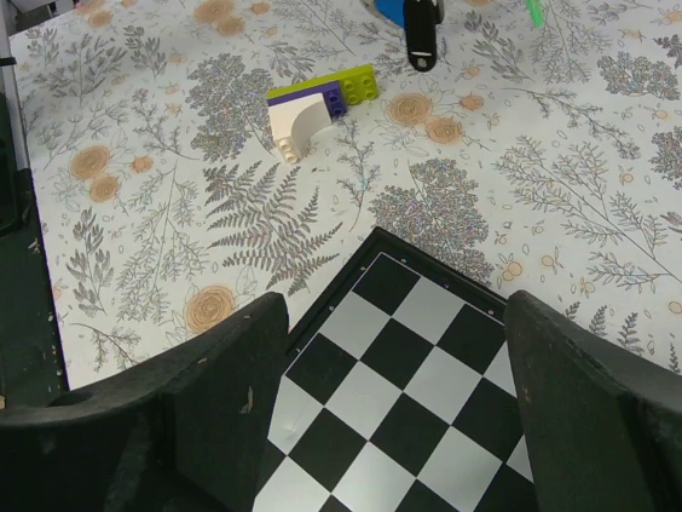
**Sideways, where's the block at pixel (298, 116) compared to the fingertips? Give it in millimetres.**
left: 83 mm

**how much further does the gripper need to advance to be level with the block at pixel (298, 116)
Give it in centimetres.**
~27.7 cm

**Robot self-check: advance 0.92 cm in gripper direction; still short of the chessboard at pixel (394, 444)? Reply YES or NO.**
YES

